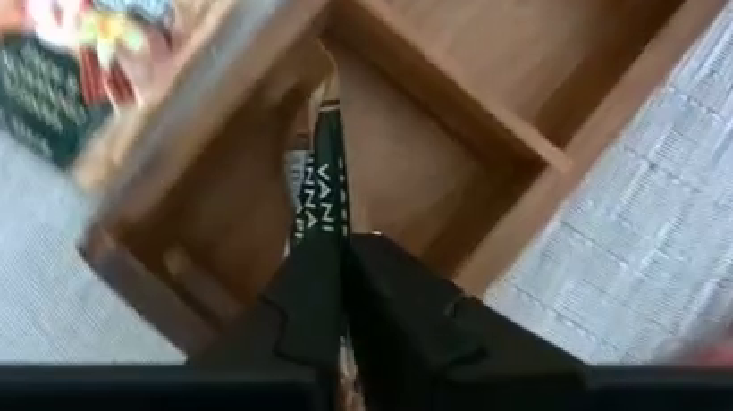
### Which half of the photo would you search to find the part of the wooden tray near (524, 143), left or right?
Right.

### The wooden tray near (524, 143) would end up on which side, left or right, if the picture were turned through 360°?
Right.

